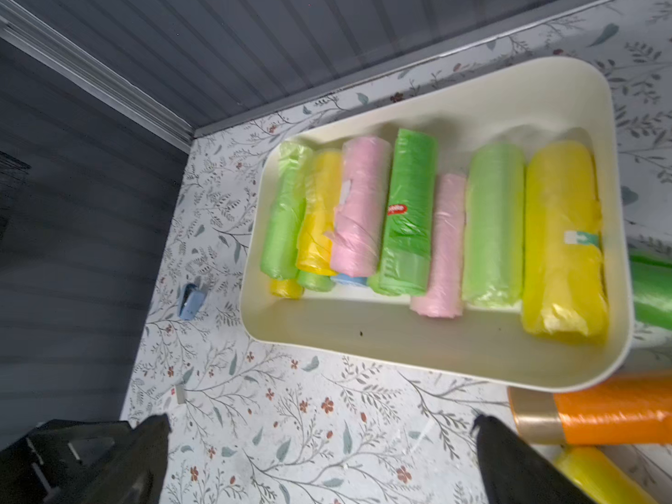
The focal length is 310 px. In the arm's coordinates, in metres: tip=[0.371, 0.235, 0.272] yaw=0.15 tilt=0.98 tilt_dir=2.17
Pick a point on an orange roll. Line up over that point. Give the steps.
Orange roll: at (663, 407)
Where the gripper would land: (473, 407)
Offset right in the image: about 0.123 m
Offset up in the image: about 0.005 m
Image right, in the arm's axes = (cos(yaw), sin(yaw)) = (cos(0.15), sin(0.15)) = (0.989, 0.149)
Image up, in the arm's axes = (-sin(yaw), cos(yaw)) = (-0.149, 0.989)
Move = offset right * image right + offset up * image up = 0.123 * (0.989, 0.149) + 0.005 * (-0.149, 0.989) = (0.121, 0.023) m
Target = tip + move = (0.371, 0.235) + (0.121, 0.023) = (0.492, 0.258) m
Distance to move = sqrt(0.121^2 + 0.023^2) = 0.123 m
Lined up before the move (within 0.02 m)? 0.123 >= 0.02, so no
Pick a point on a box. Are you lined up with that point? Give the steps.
Box: at (423, 350)
Where the gripper would land: (473, 407)
Offset right in the image: about -0.040 m
Offset up in the image: about 0.051 m
Image right, in the arm's axes = (cos(yaw), sin(yaw)) = (cos(0.15), sin(0.15)) = (0.989, 0.149)
Image up, in the arm's axes = (-sin(yaw), cos(yaw)) = (-0.149, 0.989)
Move = offset right * image right + offset up * image up = -0.040 * (0.989, 0.149) + 0.051 * (-0.149, 0.989) = (-0.047, 0.044) m
Target = tip + move = (0.371, 0.235) + (-0.047, 0.044) = (0.324, 0.279) m
Distance to move = sqrt((-0.047)^2 + 0.044^2) = 0.064 m
Lined up (within 0.02 m)? 0.064 >= 0.02, so no
